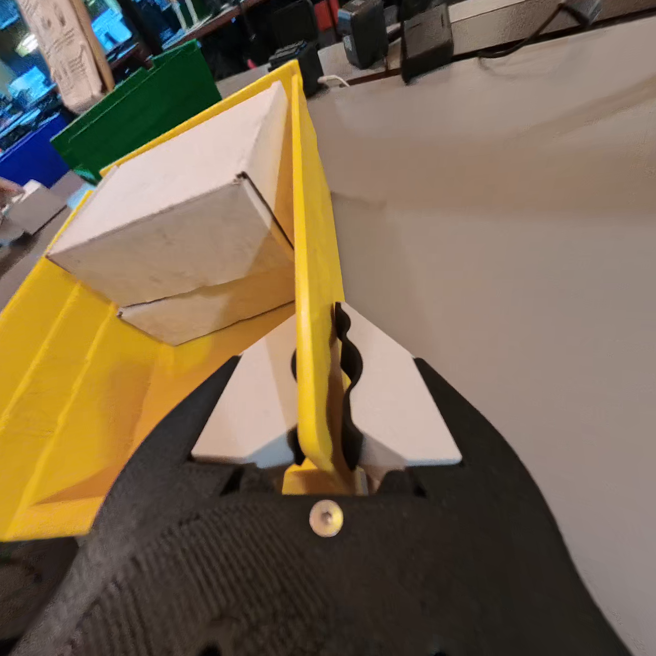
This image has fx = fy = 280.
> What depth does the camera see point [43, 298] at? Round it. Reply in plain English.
Point [43, 298] has a depth from the camera of 19 centimetres.
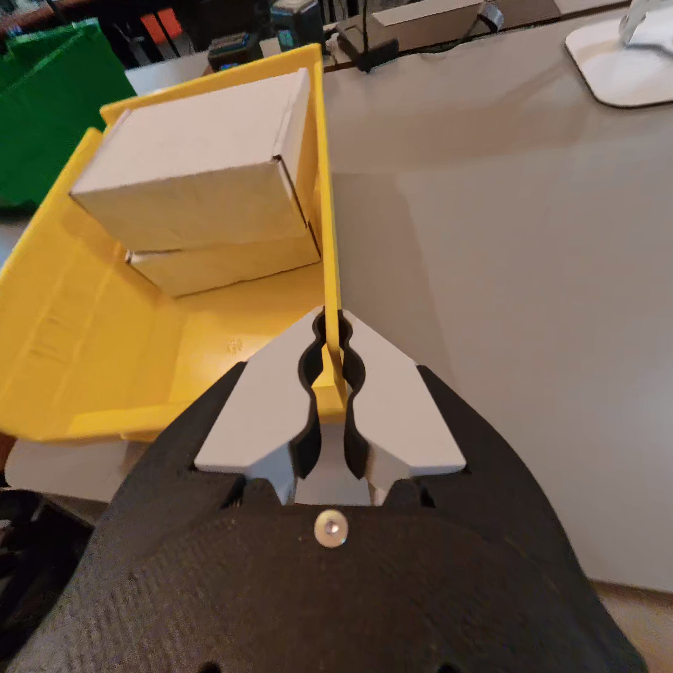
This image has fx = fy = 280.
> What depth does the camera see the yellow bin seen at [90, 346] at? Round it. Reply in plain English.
The yellow bin seen at [90, 346] has a depth from the camera of 21 centimetres.
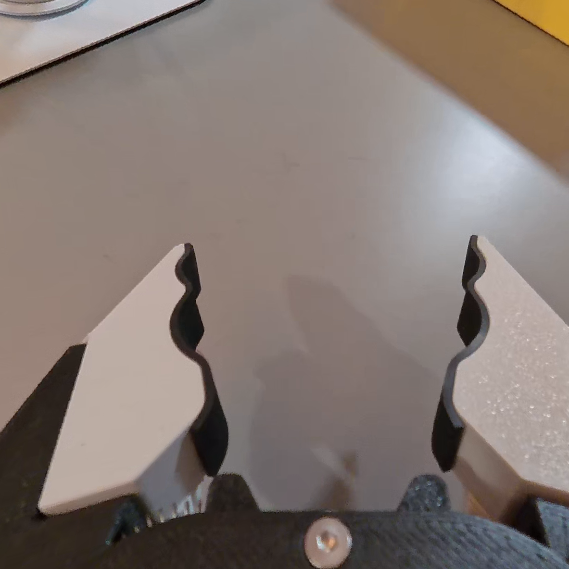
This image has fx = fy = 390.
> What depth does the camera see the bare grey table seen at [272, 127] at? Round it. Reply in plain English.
The bare grey table seen at [272, 127] has a depth from the camera of 26 centimetres.
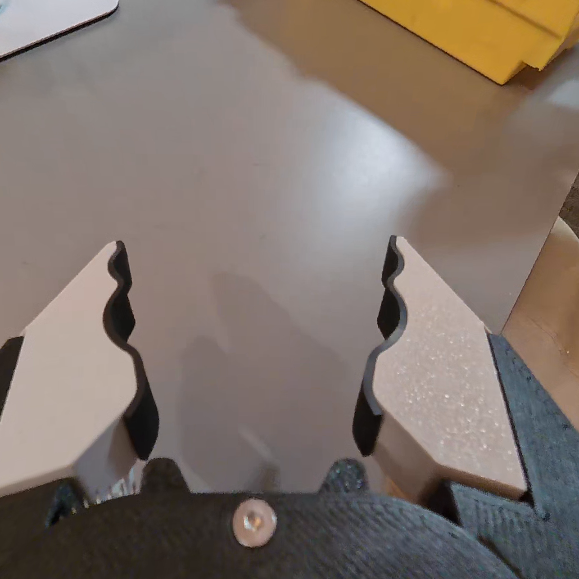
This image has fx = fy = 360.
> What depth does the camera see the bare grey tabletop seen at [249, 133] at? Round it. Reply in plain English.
The bare grey tabletop seen at [249, 133] has a depth from the camera of 26 centimetres.
